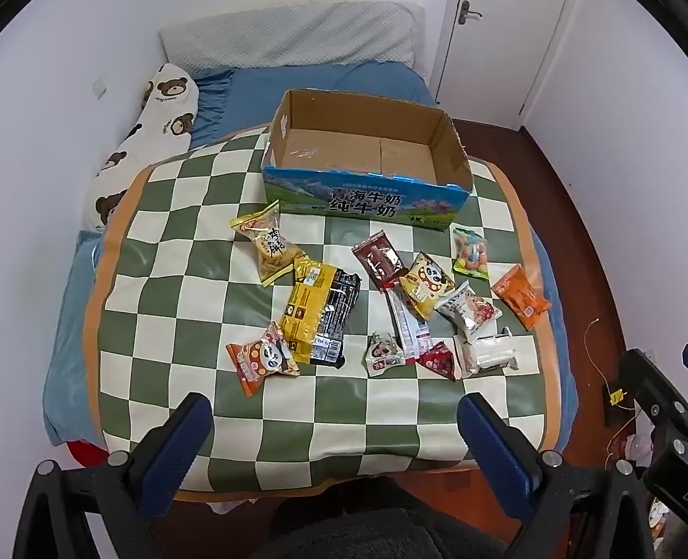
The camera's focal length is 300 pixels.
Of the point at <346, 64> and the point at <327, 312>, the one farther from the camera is the point at <346, 64>.
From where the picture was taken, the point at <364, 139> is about 0.614 meters away.
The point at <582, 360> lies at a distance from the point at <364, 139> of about 1.600 meters.
